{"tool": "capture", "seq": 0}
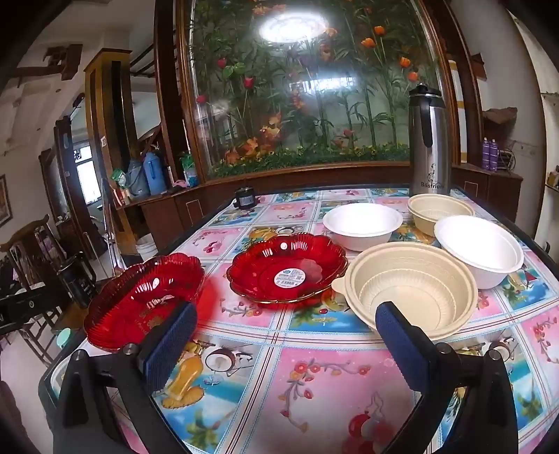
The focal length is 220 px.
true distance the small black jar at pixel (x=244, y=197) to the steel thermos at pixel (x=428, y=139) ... 0.512 m.
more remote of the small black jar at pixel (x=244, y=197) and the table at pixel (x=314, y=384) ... The small black jar.
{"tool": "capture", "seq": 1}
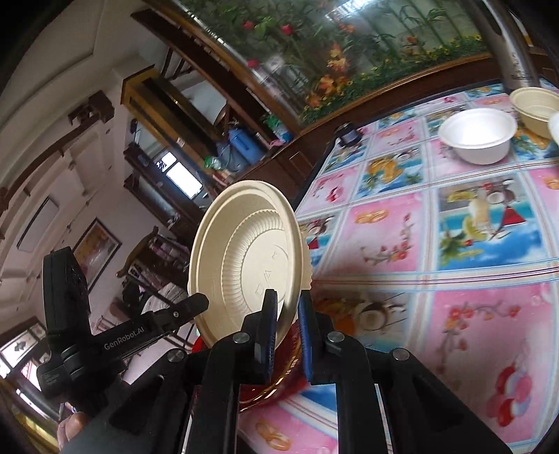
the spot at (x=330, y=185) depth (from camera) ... 0.446 m.
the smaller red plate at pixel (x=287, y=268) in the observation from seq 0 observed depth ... 0.314 m.
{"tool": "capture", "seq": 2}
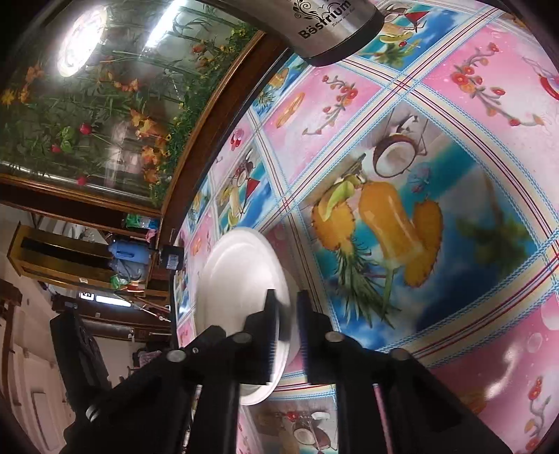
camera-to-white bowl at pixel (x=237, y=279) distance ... 0.176 m.
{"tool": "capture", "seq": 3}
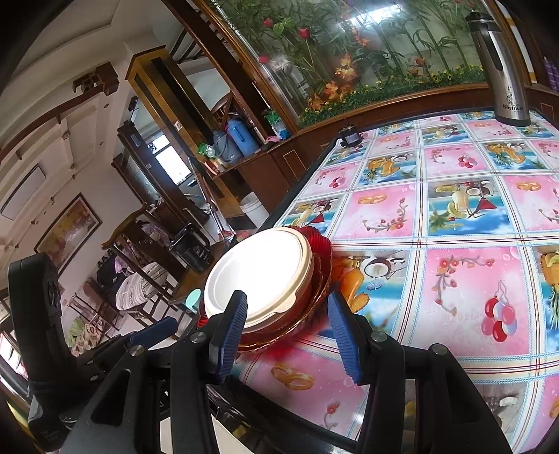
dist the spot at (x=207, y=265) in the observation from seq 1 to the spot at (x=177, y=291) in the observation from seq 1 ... 1.442 m.
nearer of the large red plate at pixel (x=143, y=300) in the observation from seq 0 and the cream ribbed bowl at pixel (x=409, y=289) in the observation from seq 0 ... The cream ribbed bowl.
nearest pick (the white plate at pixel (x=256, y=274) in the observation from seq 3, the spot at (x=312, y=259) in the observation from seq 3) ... The spot at (x=312, y=259) in the observation from seq 3.
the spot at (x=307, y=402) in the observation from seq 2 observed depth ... 0.126 m.
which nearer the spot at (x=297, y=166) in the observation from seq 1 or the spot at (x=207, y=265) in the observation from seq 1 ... The spot at (x=207, y=265) in the observation from seq 1.
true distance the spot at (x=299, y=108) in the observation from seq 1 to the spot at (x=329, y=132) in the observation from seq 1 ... 0.292 m.
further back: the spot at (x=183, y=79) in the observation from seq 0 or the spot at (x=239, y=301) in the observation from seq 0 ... The spot at (x=183, y=79) in the observation from seq 0.
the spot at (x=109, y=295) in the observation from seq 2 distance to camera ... 1.686 m.
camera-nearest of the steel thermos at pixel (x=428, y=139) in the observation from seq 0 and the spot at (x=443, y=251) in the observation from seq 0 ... The spot at (x=443, y=251) in the observation from seq 0.
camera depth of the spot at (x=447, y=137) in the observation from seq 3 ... 0.356 m.
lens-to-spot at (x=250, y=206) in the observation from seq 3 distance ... 2.045 m.
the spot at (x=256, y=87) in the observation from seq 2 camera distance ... 0.307 m.
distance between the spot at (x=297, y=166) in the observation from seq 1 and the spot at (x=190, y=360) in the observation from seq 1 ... 1.573 m.
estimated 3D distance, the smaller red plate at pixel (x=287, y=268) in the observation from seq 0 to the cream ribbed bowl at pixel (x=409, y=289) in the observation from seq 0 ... 0.173 m.
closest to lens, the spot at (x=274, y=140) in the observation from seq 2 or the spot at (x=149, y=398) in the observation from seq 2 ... The spot at (x=149, y=398) in the observation from seq 2.
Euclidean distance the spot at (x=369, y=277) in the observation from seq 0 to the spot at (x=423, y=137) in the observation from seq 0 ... 0.374 m.
